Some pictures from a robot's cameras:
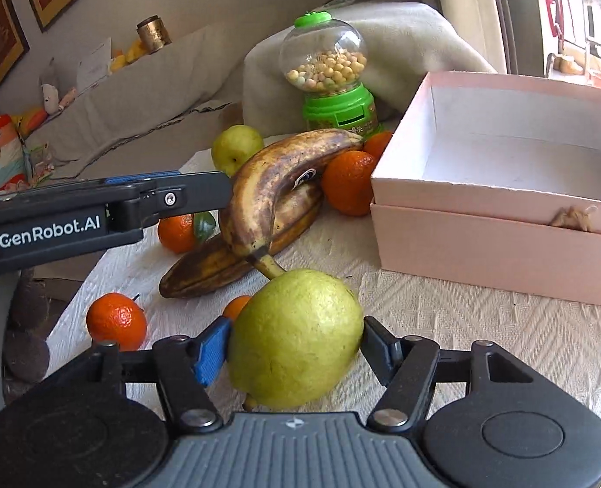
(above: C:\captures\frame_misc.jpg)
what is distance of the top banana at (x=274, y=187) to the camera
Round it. 8 inches.
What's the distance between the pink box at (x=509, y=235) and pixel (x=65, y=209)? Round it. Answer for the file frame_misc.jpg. 7 inches.
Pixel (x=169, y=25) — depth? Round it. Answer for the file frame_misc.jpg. 40 inches.
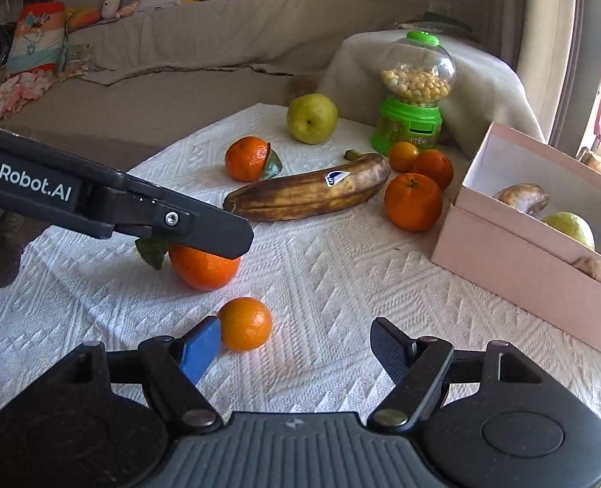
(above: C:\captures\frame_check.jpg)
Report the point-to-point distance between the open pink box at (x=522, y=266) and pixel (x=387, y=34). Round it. 16 inches.
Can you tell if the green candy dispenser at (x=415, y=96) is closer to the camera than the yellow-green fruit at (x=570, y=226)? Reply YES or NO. NO.
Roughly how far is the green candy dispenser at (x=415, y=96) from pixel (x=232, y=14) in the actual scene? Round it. 39 inches.
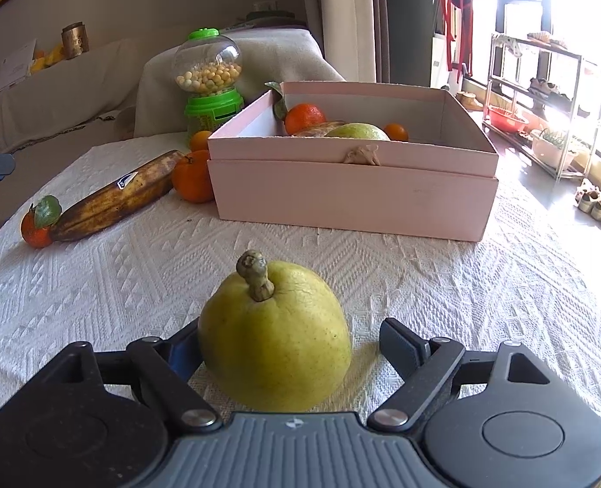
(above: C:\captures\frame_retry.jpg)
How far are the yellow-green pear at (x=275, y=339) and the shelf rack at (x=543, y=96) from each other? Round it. 85 inches.
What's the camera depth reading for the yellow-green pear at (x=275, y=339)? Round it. 4 inches.
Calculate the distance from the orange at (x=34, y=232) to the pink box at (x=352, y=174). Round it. 11 inches.
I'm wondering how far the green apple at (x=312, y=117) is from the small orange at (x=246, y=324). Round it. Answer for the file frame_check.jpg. 10 inches.
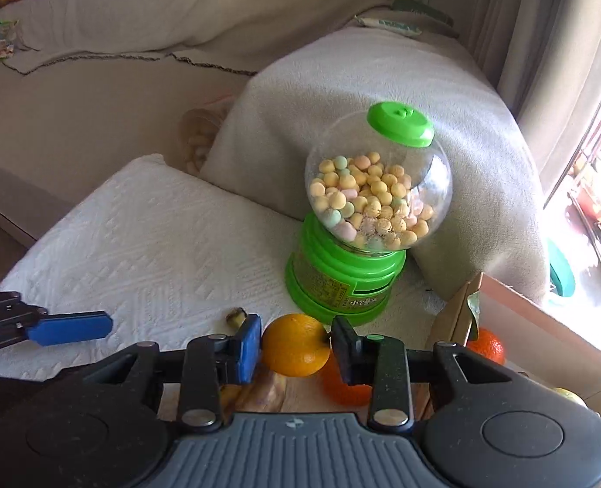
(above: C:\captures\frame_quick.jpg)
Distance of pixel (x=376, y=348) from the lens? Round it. 4 inches.
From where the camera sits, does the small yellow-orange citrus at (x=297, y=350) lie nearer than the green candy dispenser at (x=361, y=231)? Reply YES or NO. YES.
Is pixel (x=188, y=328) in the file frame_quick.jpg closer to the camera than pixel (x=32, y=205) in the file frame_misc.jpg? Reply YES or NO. NO.
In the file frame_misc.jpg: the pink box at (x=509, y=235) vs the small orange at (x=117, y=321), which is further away The small orange.
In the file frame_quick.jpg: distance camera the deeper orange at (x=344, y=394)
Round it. 7 inches.
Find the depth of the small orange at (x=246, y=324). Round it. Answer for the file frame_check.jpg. 6 inches.
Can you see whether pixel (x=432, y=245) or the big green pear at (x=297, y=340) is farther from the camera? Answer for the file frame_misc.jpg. Pixel (x=432, y=245).
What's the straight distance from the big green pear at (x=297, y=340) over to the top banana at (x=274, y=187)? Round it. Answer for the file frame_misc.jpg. 5 inches.
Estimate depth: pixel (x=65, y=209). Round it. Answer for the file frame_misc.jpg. 3 inches.
